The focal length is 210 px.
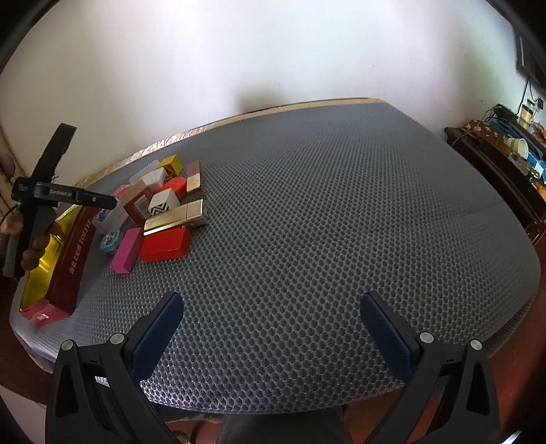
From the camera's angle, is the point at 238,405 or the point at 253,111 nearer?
the point at 238,405

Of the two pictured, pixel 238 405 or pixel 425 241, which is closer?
pixel 238 405

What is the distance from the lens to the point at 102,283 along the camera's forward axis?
191 mm

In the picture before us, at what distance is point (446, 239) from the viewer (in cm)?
15.4

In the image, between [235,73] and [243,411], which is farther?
[235,73]

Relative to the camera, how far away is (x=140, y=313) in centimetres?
16.0

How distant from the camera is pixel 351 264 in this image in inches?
6.36

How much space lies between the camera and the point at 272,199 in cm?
22.8

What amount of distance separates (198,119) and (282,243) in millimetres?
474

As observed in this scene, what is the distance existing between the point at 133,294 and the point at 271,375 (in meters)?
0.158

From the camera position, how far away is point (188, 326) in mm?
149

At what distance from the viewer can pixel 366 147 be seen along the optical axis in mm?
272

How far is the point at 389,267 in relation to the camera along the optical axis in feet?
0.503

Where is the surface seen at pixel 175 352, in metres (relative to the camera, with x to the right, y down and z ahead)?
(-0.077, 0.097, 0.135)

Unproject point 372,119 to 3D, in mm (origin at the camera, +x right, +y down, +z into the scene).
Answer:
(196, -221, 338)

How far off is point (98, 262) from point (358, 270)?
31.7 cm

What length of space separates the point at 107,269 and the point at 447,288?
366 mm

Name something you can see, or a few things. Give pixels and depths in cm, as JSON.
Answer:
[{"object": "mat", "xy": [324, 221], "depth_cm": 19.5}]
